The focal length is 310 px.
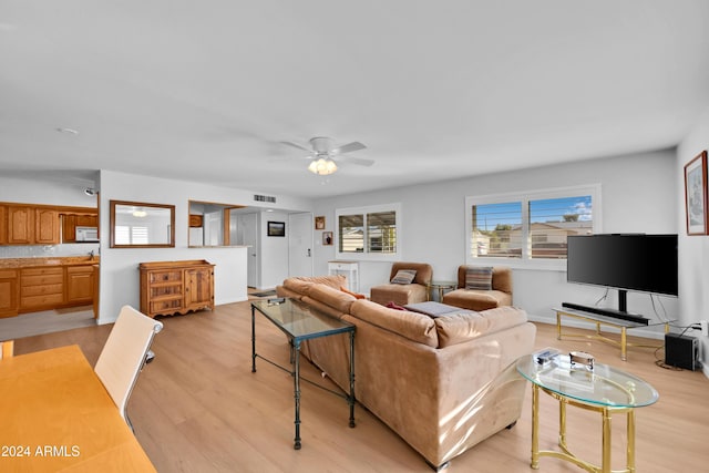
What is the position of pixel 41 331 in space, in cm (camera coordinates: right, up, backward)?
(-435, -132, -432)

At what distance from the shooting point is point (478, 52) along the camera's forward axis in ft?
5.89

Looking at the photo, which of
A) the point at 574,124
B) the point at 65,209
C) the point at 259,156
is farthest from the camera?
the point at 65,209

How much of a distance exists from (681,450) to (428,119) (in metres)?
2.83

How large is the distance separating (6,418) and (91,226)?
23.0 feet

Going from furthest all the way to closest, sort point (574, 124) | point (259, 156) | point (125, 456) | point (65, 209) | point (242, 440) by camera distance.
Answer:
point (65, 209)
point (259, 156)
point (574, 124)
point (242, 440)
point (125, 456)

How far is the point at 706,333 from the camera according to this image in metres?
2.81

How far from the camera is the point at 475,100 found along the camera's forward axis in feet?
7.92

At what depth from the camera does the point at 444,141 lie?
11.2 feet

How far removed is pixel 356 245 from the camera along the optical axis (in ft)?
23.4

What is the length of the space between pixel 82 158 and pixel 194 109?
2606 millimetres

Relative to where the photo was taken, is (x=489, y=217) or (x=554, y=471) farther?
(x=489, y=217)

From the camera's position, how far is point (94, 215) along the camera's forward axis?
6418mm

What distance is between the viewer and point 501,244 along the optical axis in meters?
5.07

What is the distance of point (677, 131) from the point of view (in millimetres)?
3129

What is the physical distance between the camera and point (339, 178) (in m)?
5.43

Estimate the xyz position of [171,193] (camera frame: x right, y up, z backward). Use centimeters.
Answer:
(-316, 75, -536)

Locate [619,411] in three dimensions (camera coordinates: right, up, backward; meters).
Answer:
(1.17, -0.77, -1.37)

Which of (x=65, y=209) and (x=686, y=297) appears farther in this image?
(x=65, y=209)

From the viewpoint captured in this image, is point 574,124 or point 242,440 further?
point 574,124

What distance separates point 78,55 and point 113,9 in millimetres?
593

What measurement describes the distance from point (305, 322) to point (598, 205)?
4.27m

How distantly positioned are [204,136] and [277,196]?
4022mm
